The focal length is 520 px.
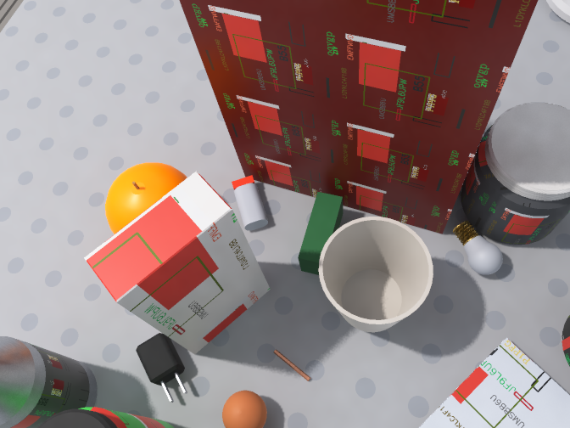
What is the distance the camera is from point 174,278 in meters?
0.33

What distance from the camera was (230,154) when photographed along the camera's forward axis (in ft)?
1.76

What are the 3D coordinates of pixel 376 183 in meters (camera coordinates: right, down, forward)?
(0.076, -0.026, 0.434)

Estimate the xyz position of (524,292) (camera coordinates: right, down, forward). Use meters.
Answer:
(0.204, 0.067, 0.445)

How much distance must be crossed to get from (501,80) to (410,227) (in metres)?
0.22

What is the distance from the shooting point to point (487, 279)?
453 mm

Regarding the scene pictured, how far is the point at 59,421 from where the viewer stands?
12.15 inches

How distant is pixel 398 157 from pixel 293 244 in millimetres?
144

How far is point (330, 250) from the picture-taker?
15.77 inches

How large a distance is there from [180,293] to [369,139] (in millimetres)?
172

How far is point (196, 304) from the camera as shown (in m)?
0.38

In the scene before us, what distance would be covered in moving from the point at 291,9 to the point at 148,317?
210mm

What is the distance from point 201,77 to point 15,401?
14.60 inches

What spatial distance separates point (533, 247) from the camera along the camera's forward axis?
46.0 cm

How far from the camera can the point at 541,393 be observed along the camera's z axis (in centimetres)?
40.2

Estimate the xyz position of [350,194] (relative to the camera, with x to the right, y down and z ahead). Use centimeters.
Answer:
(5.9, -1.8, 47.0)

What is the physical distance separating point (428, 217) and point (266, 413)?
21.2 centimetres

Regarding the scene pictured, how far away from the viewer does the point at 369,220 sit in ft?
1.31
